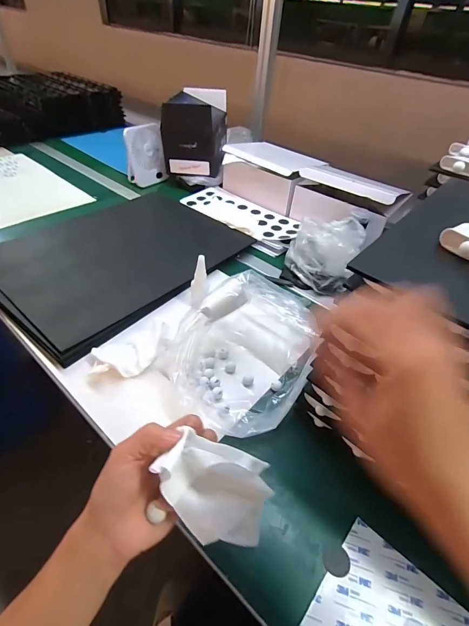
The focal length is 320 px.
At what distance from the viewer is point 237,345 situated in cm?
55.4

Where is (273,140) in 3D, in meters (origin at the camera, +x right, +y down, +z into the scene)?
(0.205, -0.903, 1.677)

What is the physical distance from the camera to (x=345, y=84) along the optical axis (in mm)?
1386

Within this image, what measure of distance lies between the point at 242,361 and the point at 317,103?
146.9 centimetres

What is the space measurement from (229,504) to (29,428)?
127.3 cm

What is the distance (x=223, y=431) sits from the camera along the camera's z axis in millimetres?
430

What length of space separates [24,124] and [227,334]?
122.9 cm

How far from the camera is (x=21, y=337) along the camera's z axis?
0.526m

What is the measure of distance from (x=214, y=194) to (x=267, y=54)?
456 millimetres

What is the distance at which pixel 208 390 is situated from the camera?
0.476m

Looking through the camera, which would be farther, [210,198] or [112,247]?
[210,198]

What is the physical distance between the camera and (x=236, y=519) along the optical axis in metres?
0.271

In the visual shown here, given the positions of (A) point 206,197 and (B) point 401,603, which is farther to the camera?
(A) point 206,197

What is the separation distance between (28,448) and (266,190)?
4.260 ft

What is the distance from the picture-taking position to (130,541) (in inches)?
10.34

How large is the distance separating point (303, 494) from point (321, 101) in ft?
5.380

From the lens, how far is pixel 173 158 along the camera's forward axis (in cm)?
97.3

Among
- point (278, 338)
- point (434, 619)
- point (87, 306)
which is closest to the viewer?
point (434, 619)

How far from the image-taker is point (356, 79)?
4.410 ft

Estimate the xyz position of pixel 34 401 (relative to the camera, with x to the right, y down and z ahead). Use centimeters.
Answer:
(-76.2, 33.7, 122.4)

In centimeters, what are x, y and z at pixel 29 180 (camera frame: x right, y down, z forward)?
(-63.5, -41.2, 99.5)

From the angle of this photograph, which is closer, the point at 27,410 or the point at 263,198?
the point at 263,198

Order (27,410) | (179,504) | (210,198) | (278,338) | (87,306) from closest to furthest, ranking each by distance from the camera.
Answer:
(179,504)
(278,338)
(87,306)
(210,198)
(27,410)
